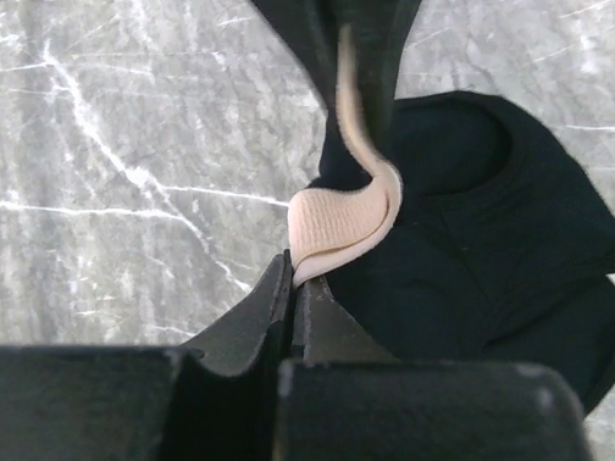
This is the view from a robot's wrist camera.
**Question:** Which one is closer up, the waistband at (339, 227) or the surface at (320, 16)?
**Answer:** The surface at (320, 16), I think.

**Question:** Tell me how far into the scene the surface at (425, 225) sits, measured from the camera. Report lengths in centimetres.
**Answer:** The camera is 26.9 centimetres from the surface at (425, 225).

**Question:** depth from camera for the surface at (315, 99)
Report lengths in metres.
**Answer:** Depth: 0.309 metres.

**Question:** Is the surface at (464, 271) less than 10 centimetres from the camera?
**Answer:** No.

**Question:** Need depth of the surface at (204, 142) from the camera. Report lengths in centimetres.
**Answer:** The camera is 33.4 centimetres from the surface at (204, 142).

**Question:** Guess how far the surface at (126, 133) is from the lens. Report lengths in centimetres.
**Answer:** Depth: 35.5 centimetres.

